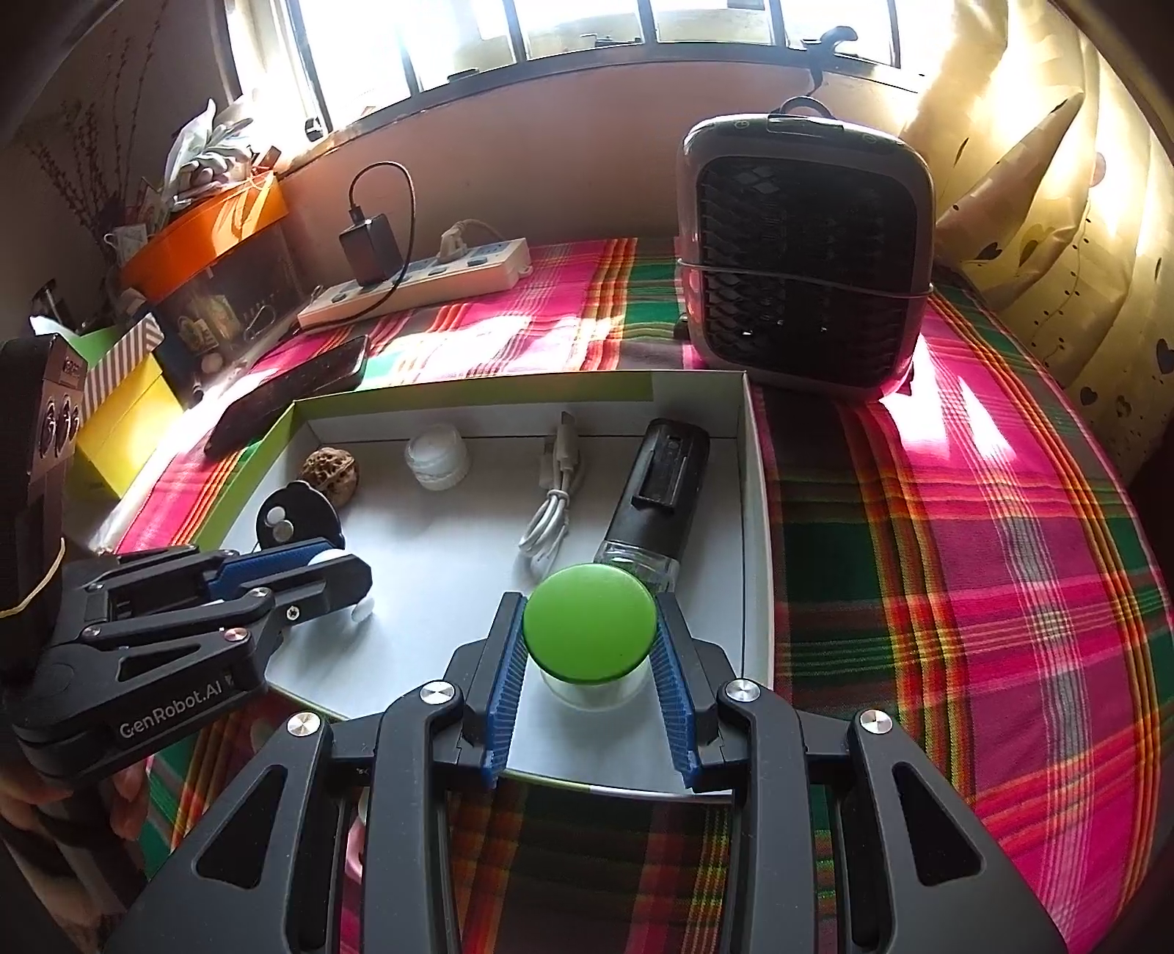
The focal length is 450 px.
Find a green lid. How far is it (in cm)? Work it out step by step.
Position in the image: (588, 621)
Opposite edges: (523, 623), (656, 623)
Size in the image = 656 - 523 = 133 px
Real size ~ 3.2 cm
Depth = focal length * real size / size in the image = 450 * 3.2 / 133 = 10.8 cm
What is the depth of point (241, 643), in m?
0.085
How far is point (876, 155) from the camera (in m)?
0.106
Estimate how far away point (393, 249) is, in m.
0.377
